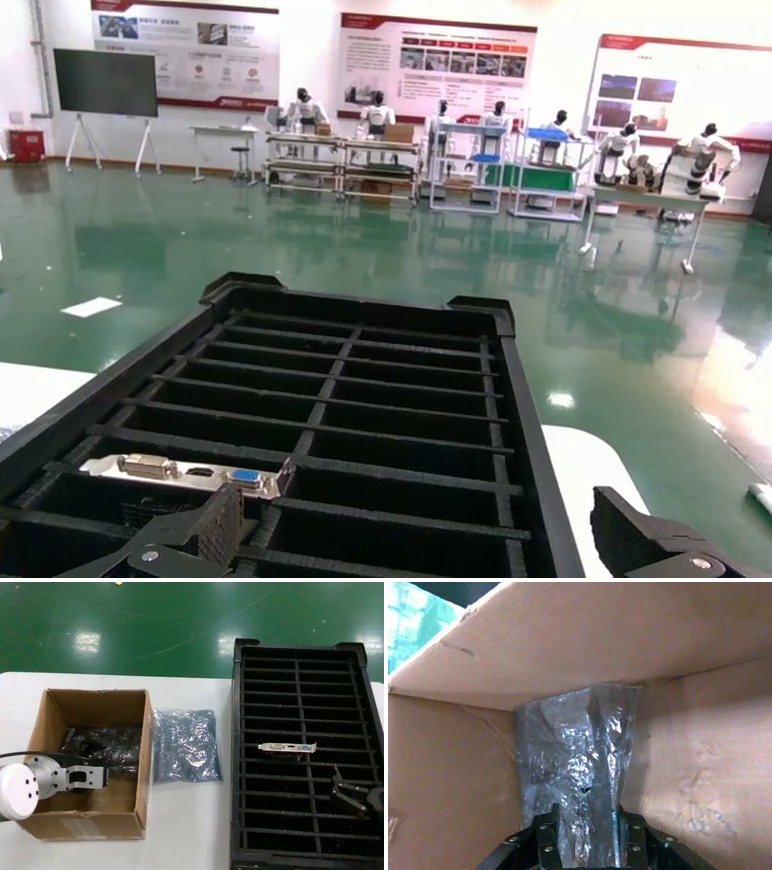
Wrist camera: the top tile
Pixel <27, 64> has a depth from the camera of 5.987m.
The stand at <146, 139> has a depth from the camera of 6.404m.
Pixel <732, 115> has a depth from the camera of 5.707m.
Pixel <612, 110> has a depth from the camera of 5.858m.
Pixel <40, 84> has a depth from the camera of 6.186m.
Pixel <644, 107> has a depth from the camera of 5.797m.
